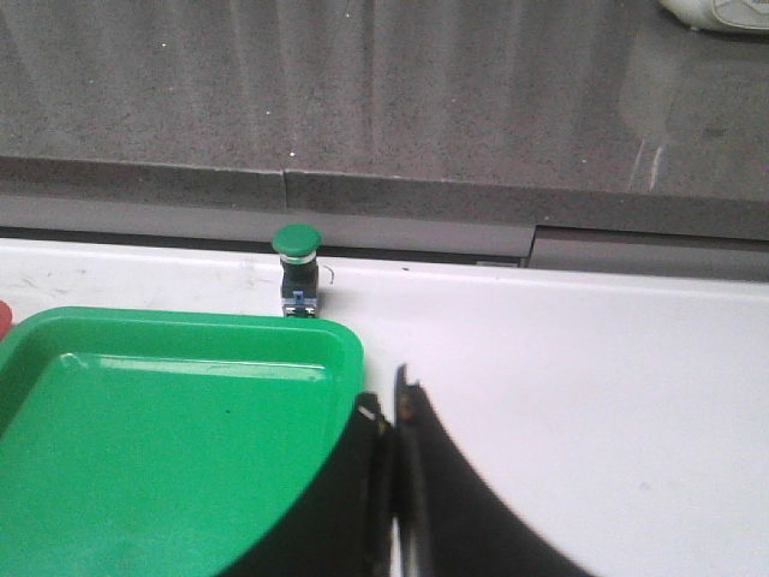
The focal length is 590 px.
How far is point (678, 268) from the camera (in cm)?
55.6
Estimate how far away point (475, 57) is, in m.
0.717
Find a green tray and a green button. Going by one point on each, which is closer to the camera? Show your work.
Green tray: at (164, 435), depth ≈ 40.6 cm
Green button: at (294, 239), depth ≈ 46.1 cm
Comparison: 40.6 < 46.1
Answer: green tray
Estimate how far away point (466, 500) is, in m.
0.076
